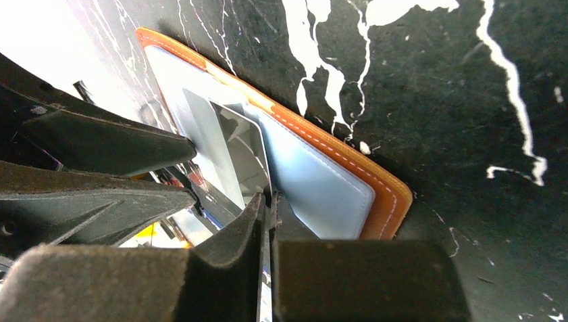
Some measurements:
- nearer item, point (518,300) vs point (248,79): Point (518,300).
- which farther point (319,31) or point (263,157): Point (263,157).
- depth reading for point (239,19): 10 cm.
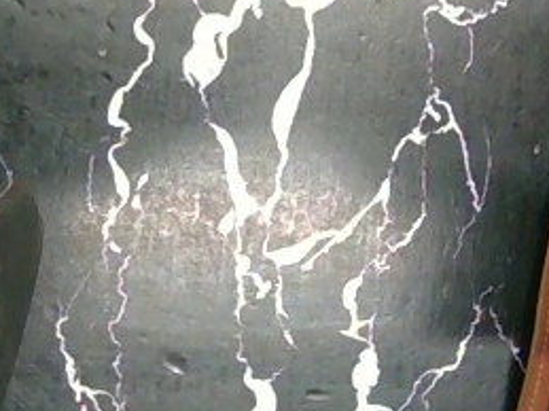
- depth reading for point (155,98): 25 cm.
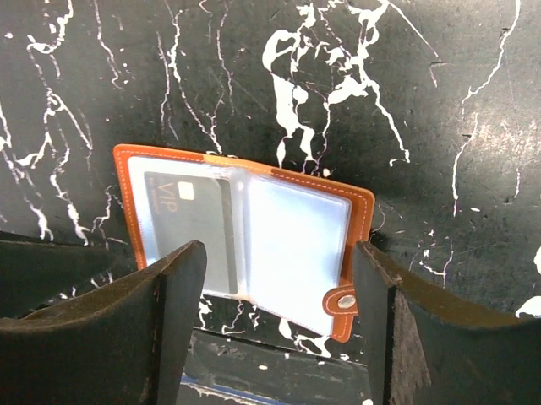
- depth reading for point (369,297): 11 cm.
